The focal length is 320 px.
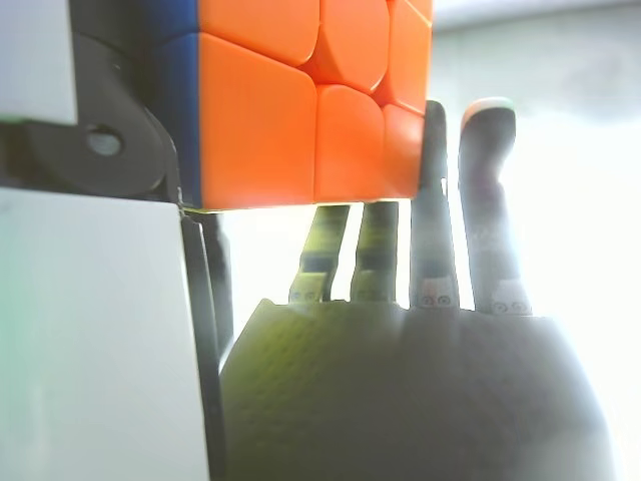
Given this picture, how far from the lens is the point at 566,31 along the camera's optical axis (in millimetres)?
312

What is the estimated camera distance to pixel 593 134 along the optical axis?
314 mm

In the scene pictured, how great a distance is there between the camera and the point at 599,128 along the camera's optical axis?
311 mm

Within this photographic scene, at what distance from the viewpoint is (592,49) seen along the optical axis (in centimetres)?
30.3

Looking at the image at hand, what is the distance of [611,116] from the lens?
30.4 centimetres

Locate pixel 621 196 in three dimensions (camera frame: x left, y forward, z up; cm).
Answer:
(-28.7, 30.9, 4.8)

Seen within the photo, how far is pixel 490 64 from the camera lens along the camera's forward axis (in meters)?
0.35

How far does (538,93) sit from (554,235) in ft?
0.51

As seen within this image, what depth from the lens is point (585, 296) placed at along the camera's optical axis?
0.34 meters

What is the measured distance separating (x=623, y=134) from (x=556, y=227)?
0.11 metres

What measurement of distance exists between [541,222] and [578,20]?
210 mm

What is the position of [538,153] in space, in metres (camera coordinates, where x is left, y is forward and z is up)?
(-0.218, 0.341, 0.099)

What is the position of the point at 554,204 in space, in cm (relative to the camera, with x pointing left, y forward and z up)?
(-23.5, 33.9, 4.2)

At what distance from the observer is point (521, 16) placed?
32.9cm

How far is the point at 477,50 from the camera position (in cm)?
35.6
